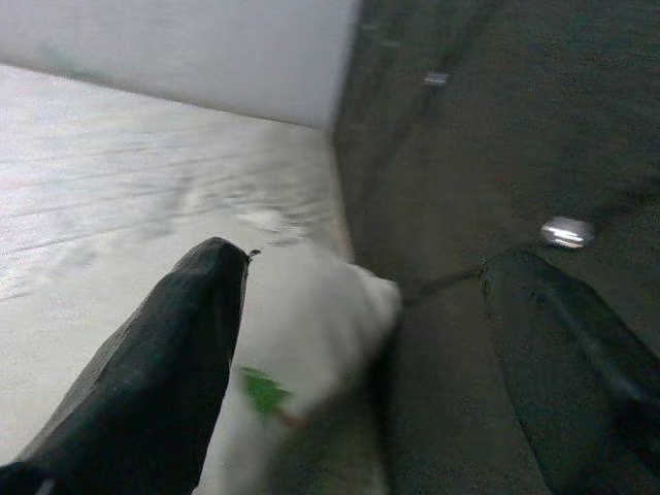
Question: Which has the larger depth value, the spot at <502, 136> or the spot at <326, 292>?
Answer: the spot at <326, 292>

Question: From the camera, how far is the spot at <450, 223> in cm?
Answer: roughly 38.2 centimetres

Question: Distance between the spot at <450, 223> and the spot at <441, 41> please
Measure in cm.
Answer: roughly 22.8 centimetres

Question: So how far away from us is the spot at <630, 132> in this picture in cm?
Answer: roughly 20.8 centimetres

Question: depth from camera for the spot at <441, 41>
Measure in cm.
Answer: roughly 47.4 centimetres

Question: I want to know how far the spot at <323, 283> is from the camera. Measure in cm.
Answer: roughly 45.0 centimetres

